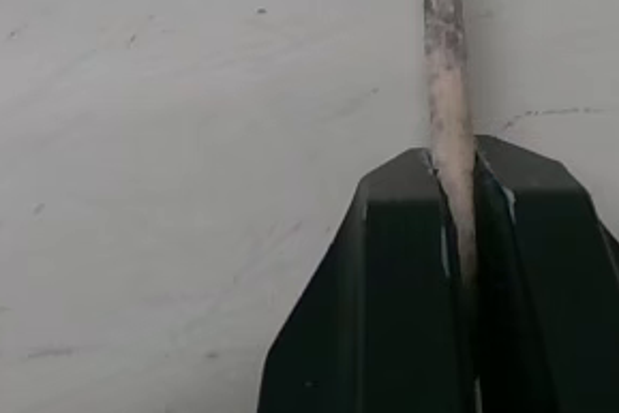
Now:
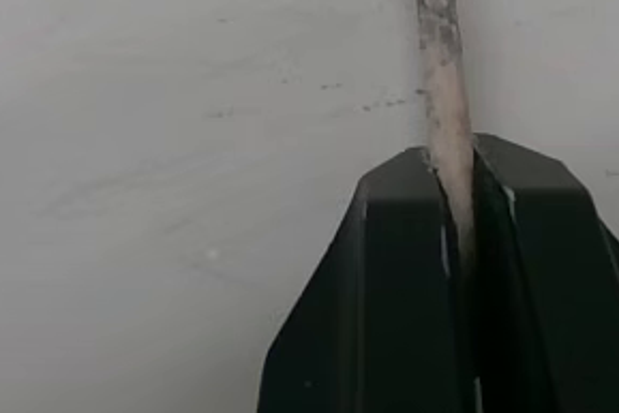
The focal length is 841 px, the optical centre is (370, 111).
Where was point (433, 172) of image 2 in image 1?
on the gripper
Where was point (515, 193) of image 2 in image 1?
on the gripper
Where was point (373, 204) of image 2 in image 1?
on the gripper
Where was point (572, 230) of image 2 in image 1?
on the gripper
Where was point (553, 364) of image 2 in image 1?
on the gripper
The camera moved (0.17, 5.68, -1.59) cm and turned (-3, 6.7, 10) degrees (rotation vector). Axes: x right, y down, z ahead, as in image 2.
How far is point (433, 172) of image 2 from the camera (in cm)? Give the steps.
Same point in image 1: it moves with the camera, so can't triangulate
Estimated depth ~ 9.6 cm
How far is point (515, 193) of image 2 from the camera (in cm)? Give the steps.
Same point in image 1: it moves with the camera, so can't triangulate
Estimated depth ~ 7.9 cm
